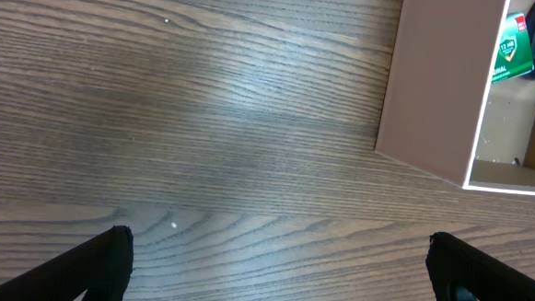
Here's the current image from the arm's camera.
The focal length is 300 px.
Prompt: Compute the left/right, up/down and forward/back components of the move to the green soap box located at (514, 64), in the hand frame. No need to be exact.
Response: Right: 21cm, then up: 1cm, then forward: 19cm

